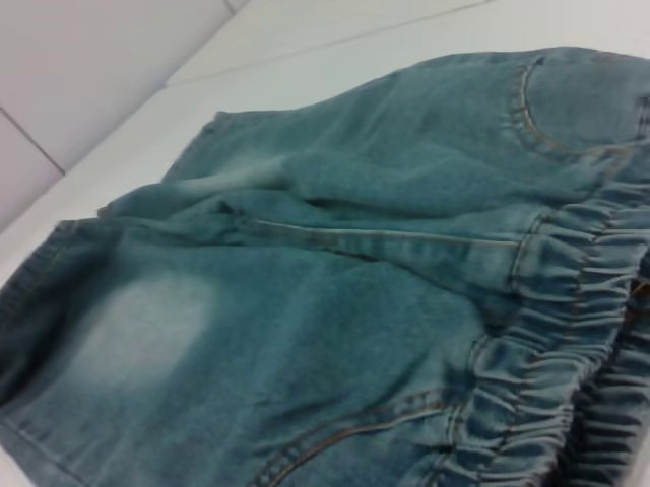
Determine the additional camera distance of the white table located at (305, 46) over the shorts located at (305, 304). -> 0.382 m behind.
what depth is point (237, 45) at -> About 0.886 m from the camera.
I want the one farther from the camera, point (240, 145) or point (541, 314). -> The farther one is point (240, 145).
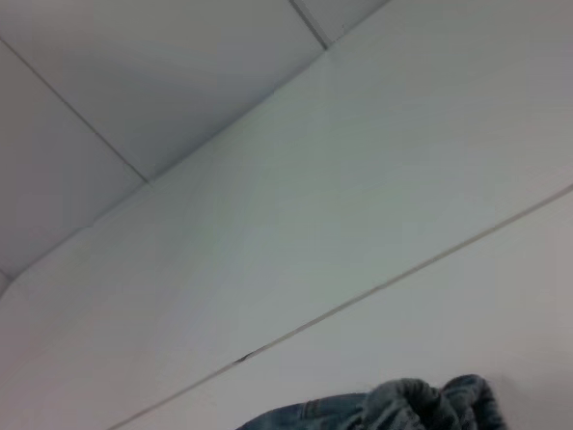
Determine the additional camera distance of point (108, 203) over point (107, 415). -> 0.532 m behind.
what depth is point (329, 15) at -> About 0.853 m from the camera.
I want the one farther from the camera, point (427, 190) or point (153, 96). -> The farther one is point (153, 96).
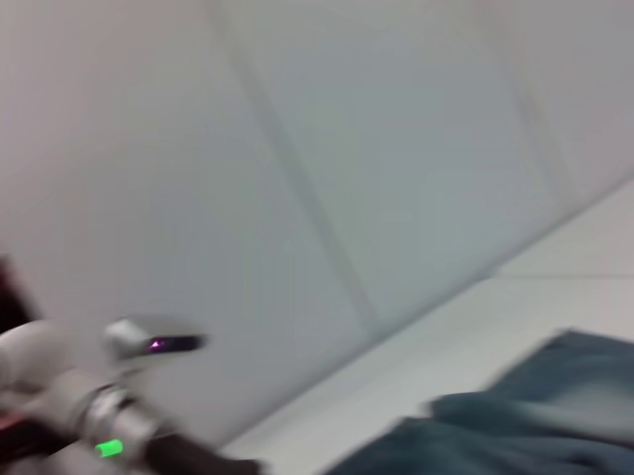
Determine the additional camera distance of point (229, 292) over the shorts located at (535, 417). -> 0.368 m behind.
what depth is point (93, 95) at -> About 0.797 m from the camera.
I want the one farther from the camera, point (577, 104) or point (89, 346). -> The farther one is point (577, 104).
